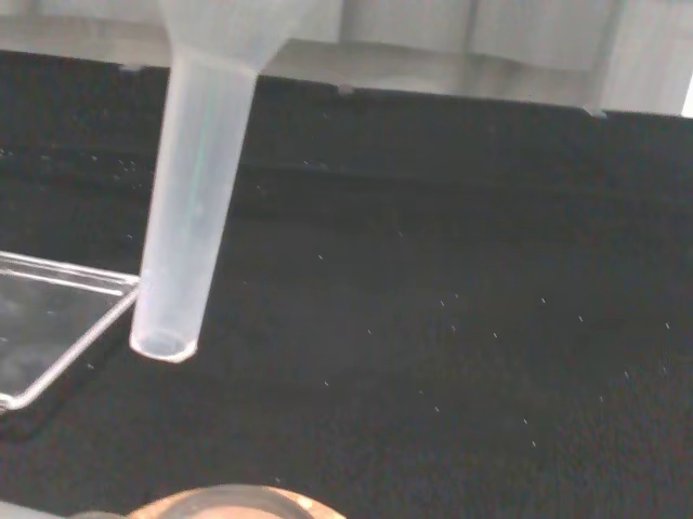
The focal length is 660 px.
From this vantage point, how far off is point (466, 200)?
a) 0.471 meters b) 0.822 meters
a) 0.471 meters
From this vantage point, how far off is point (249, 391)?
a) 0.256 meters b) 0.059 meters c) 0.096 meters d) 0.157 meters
a) 0.256 meters
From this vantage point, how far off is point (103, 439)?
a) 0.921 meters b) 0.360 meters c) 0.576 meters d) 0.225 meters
d) 0.225 meters
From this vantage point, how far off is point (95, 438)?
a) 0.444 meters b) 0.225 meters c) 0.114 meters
b) 0.225 meters
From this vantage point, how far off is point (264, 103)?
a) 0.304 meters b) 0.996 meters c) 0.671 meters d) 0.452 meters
c) 0.671 meters
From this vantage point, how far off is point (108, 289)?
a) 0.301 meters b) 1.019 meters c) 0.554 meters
a) 0.301 meters
